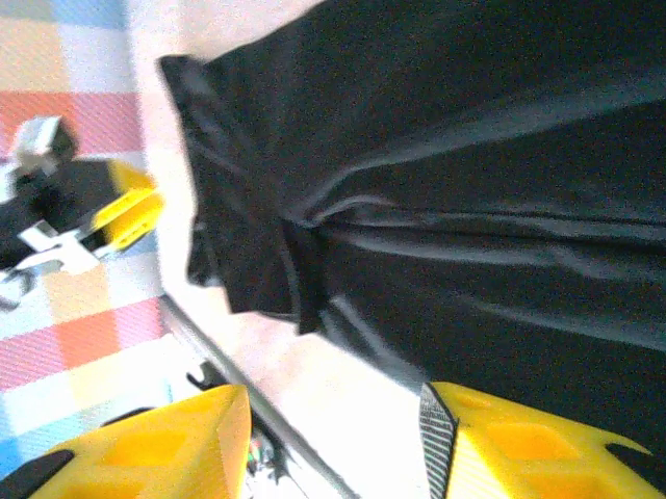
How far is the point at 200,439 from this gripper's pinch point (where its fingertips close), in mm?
35

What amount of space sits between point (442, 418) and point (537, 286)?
0.406ft

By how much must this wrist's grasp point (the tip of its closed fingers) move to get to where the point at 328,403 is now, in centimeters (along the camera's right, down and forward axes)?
(-0.1, 9.6, 25.6)

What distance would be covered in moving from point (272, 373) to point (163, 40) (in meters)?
0.39

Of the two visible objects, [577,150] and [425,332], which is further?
[425,332]

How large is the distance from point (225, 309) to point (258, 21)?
0.31 m

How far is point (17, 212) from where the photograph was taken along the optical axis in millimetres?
301

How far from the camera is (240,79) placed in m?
0.32

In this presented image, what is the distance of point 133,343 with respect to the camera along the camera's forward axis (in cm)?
74.2

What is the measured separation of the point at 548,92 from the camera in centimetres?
15.7

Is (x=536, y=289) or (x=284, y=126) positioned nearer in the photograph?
(x=536, y=289)

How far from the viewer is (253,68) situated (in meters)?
0.30

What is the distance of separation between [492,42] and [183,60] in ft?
1.00

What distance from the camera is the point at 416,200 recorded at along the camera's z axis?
214 millimetres

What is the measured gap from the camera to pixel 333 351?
0.33 meters

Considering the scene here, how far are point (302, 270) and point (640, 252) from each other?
197 mm

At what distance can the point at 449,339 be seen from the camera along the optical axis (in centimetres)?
21.6

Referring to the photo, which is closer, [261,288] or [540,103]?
[540,103]

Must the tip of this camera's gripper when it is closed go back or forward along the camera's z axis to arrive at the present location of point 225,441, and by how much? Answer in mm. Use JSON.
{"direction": "back", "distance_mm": 19}

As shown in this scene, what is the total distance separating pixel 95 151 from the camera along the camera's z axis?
0.62m

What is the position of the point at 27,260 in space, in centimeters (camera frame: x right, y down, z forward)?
(-24.2, 0.8, 32.6)

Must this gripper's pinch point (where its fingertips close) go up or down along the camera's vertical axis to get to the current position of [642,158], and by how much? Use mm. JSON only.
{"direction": "up", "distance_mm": 67}

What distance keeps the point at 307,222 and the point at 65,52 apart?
0.53 metres

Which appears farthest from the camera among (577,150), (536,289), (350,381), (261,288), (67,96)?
(67,96)

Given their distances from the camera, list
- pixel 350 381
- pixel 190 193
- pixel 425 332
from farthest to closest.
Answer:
pixel 190 193, pixel 350 381, pixel 425 332

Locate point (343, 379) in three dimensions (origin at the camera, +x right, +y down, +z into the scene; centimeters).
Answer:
(1.2, 10.2, 32.3)

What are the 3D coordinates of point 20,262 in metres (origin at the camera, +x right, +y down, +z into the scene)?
(-0.247, 0.009, 0.325)
